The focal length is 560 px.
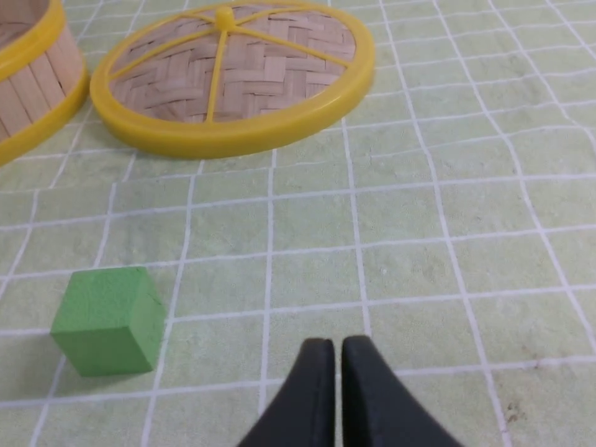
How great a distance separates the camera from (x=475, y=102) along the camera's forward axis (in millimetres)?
404

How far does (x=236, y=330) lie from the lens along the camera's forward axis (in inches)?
10.85

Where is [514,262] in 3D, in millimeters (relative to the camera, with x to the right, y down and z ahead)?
(112, 20, 287)

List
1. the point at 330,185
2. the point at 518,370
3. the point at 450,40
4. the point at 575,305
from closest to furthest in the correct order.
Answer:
the point at 518,370, the point at 575,305, the point at 330,185, the point at 450,40

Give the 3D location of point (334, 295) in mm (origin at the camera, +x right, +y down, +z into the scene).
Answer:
(18, 36, 284)

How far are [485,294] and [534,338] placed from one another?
0.102 feet

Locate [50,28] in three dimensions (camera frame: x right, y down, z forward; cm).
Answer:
(-18.4, -14.5, 42.9)

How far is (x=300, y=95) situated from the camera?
401 mm

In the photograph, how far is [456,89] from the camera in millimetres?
420

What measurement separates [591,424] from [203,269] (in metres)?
0.198

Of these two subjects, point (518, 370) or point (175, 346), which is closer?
point (518, 370)

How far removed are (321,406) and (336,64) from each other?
371 millimetres

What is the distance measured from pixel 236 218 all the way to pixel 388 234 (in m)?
0.091

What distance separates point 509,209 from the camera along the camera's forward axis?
0.316 meters

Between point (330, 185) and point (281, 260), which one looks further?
point (330, 185)

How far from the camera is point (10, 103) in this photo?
0.403 m

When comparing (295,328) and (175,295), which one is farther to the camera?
(175,295)

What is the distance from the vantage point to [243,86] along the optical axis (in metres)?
0.407

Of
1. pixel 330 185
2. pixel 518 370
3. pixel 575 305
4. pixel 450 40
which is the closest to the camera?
pixel 518 370

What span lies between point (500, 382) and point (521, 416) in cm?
1.6

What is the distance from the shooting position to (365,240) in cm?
31.1

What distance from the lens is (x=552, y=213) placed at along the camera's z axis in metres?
0.309

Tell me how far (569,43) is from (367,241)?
27.8 cm
